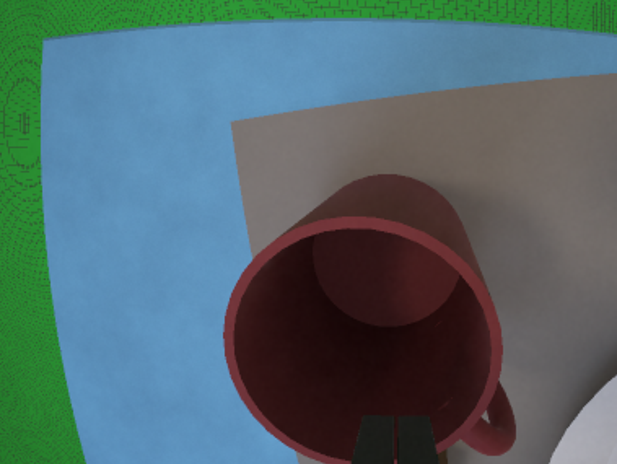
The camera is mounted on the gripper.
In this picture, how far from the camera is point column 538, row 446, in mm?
247 mm.

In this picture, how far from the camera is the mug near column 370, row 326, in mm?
245 mm.

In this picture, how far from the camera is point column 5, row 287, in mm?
1160 mm.

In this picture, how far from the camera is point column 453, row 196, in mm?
231 mm.

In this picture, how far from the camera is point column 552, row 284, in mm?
229 mm.

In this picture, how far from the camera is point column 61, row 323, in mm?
295 mm.

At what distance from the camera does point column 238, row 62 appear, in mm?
About 241 mm.

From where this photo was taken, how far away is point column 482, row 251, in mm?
233 mm, roughly.

